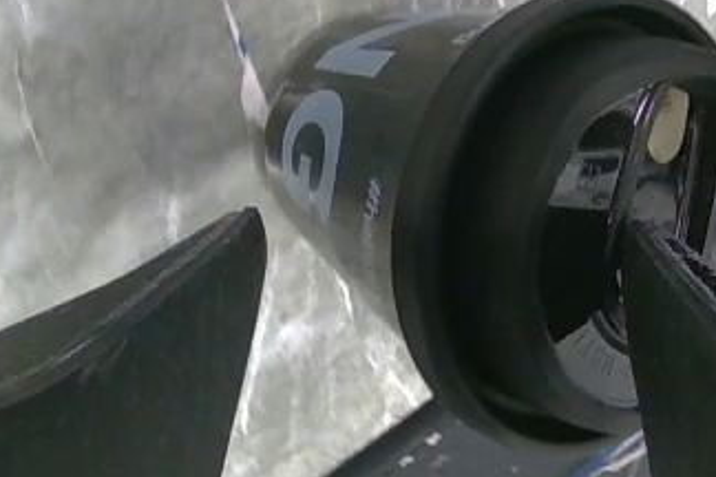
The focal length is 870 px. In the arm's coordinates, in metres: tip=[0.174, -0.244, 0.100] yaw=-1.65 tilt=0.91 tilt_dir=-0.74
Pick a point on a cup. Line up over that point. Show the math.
Cup: pixel (354, 162)
Going straight down, the gripper lands at: (439, 236)
Error right in the picture ~ -0.006 m
Error up in the picture ~ 0.010 m
Picture right, in the arm's axes = (cos(yaw), sin(yaw)) = (cos(-1.65), sin(-1.65)) = (-0.079, -0.997)
Picture up, in the arm's axes = (-sin(yaw), cos(yaw)) = (0.997, -0.079)
Move = error right * picture right + error up * picture up = -0.006 * (-0.079, -0.997) + 0.010 * (0.997, -0.079) = (0.010, 0.005) m
New position = tip + move = (0.174, -0.244) + (0.010, 0.005) = (0.184, -0.239) m
Length of the move = sqrt(0.010**2 + 0.005**2) = 0.011 m
Lined up already (within 0.02 m)? 0.011 < 0.02, so yes
